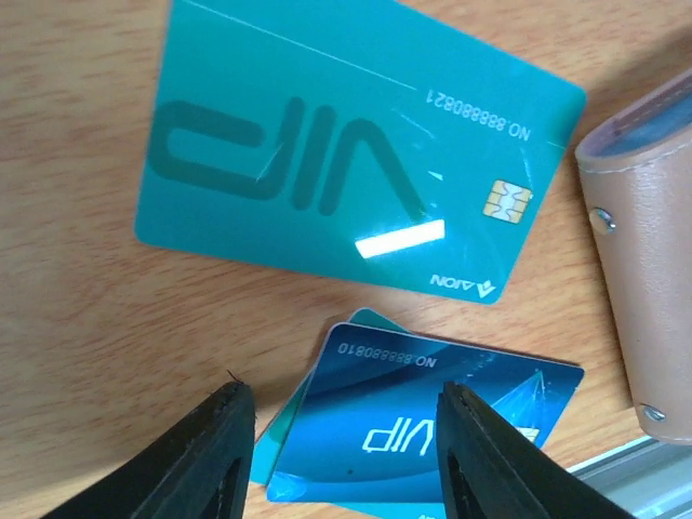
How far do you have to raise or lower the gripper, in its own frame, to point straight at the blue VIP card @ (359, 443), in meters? 0.02 meters down
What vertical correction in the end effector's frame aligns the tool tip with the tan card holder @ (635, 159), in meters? 0.05 meters up
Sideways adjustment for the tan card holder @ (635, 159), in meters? 0.06 meters right
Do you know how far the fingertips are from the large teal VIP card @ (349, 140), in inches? 2 inches
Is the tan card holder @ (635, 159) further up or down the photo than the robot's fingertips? up
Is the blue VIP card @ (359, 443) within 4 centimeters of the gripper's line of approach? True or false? true
